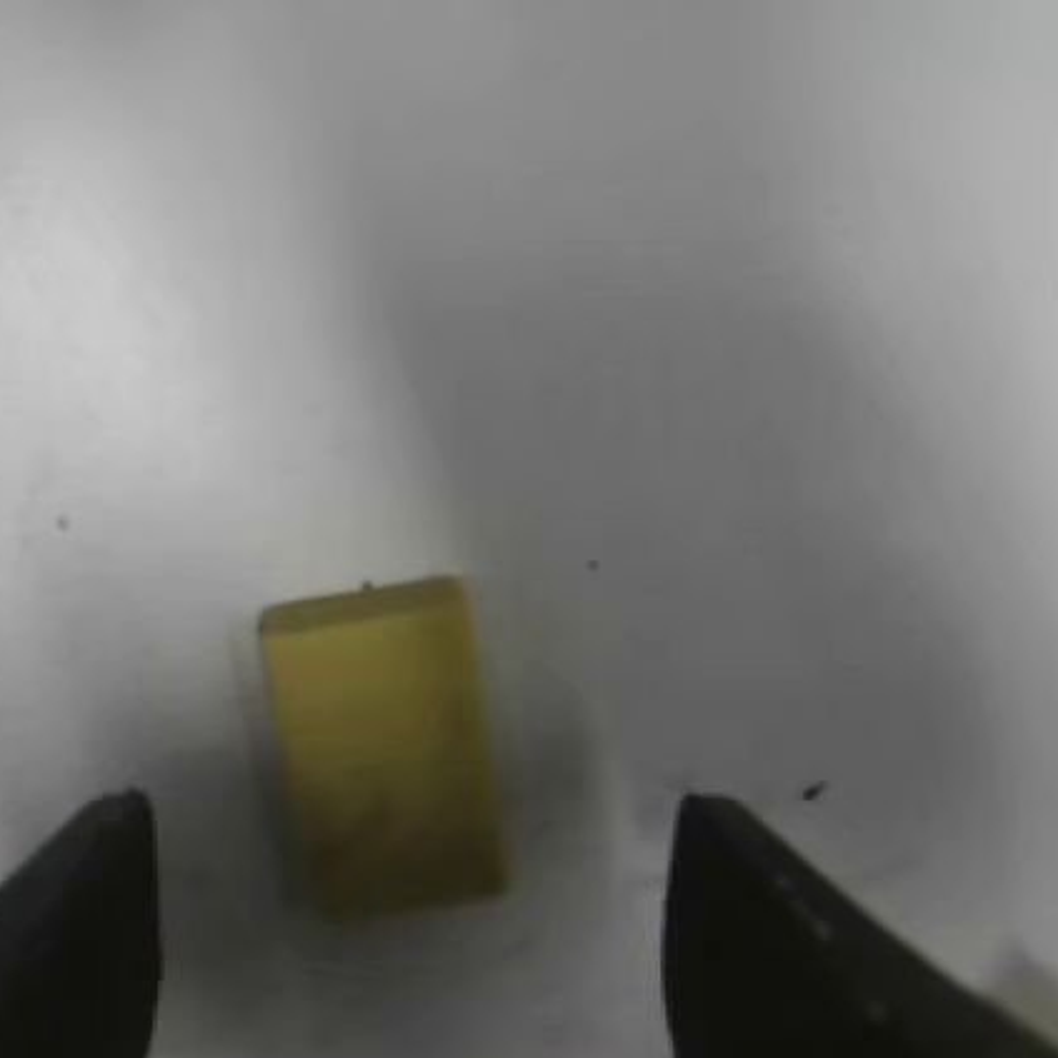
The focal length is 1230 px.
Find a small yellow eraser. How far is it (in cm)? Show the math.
Location: (378, 741)
Edge pixels: (361, 587), (405, 911)
Size in the image = √((405 − 361)² + (911 − 587)²) = 327 px
Real size ≈ 3.7 cm
Depth = focal length × real size ÷ size in the image = 1230 × 3.7 ÷ 327 = 13.9 cm
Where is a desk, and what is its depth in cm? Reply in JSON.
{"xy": [834, 376], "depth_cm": 13.9}
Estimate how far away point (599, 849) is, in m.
0.15
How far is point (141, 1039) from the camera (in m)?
0.11
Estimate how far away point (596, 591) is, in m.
0.14
